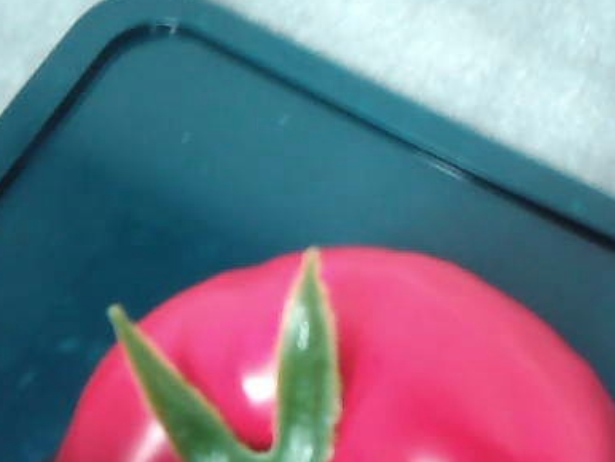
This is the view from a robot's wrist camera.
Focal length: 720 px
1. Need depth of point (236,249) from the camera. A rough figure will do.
I'd estimate 17 cm.
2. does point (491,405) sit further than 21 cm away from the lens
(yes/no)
No.
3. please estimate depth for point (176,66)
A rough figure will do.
It's 20 cm away.
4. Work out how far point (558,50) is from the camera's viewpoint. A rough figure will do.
About 19 cm from the camera.
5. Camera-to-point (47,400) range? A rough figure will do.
17 cm or so.
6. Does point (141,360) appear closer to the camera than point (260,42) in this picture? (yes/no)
Yes.
